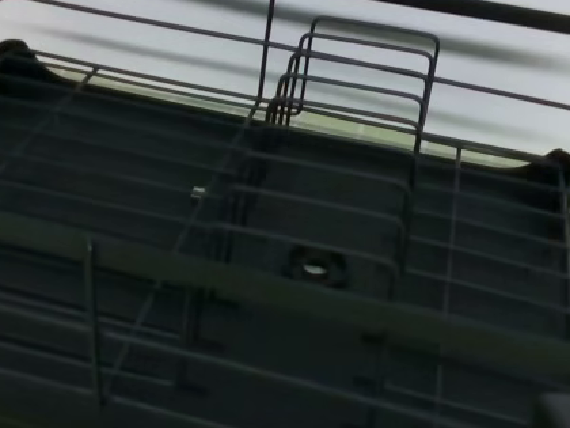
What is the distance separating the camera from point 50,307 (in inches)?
16.27

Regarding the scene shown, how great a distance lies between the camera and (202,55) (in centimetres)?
61.4

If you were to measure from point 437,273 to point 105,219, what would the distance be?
0.194m

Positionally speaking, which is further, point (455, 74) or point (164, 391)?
point (455, 74)

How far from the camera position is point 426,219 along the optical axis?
20.04 inches

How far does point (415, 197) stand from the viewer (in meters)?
0.526

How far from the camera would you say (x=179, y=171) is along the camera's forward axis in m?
0.526

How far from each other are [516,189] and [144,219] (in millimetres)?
239

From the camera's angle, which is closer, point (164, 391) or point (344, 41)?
point (164, 391)

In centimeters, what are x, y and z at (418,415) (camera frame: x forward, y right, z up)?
(32.1, 5.2, -7.8)

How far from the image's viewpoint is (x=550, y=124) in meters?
0.600

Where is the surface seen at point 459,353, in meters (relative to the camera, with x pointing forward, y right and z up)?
(0.424, 0.089, -0.071)

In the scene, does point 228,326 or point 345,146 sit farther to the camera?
point 345,146

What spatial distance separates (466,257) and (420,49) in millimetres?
169

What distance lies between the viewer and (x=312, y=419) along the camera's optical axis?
15.05 inches

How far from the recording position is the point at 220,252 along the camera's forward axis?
1.517 ft

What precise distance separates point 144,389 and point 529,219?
0.878 ft

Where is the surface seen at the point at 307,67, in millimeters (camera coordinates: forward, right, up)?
(575, 15, 101)

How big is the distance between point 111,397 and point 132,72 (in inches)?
12.09

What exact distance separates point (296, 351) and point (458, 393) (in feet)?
0.265

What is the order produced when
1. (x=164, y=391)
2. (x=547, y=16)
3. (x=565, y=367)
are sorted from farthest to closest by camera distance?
(x=547, y=16) → (x=164, y=391) → (x=565, y=367)

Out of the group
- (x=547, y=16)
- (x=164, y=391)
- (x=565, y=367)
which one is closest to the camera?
(x=565, y=367)

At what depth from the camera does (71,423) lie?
0.361 m
